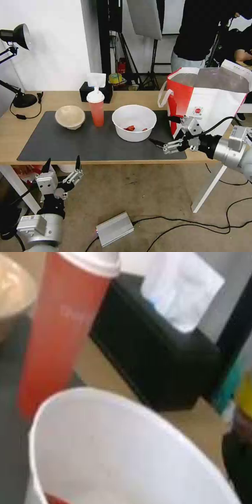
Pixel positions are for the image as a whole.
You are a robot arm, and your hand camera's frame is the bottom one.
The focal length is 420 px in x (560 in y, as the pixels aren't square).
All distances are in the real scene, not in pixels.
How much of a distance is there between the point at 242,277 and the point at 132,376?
0.436 meters

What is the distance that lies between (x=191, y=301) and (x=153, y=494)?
342mm

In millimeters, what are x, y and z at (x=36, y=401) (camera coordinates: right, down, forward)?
(-114, 22, 534)

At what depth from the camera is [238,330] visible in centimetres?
97.4

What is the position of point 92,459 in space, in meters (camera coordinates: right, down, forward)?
(-0.039, 0.071, 0.491)

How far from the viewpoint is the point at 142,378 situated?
2.445 ft

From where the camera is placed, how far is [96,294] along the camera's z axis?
0.486m

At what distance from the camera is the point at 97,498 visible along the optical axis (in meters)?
0.502

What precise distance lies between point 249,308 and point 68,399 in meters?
0.608

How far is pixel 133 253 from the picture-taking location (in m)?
0.967

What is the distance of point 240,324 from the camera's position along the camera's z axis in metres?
0.971

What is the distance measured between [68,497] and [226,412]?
681mm

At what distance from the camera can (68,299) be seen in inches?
18.90

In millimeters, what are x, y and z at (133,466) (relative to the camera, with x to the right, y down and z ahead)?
(8, 77, 503)

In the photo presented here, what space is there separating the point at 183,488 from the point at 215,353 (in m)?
0.324

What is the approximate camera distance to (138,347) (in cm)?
75.0

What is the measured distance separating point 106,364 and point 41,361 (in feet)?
0.903

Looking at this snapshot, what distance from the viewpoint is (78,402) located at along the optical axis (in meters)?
0.460
